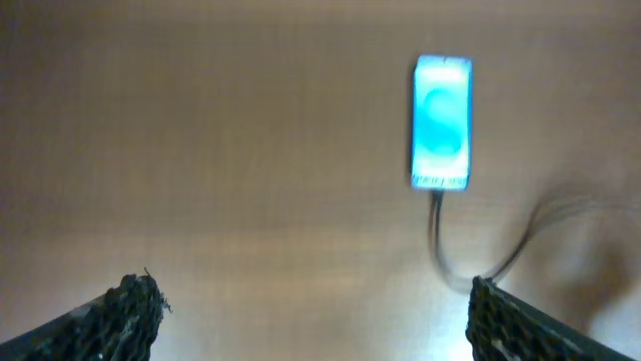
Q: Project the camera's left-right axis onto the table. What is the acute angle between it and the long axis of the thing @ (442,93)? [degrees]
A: 87 degrees.
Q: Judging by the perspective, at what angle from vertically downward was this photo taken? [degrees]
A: 6 degrees.
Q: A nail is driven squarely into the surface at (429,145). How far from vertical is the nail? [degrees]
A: 3 degrees.
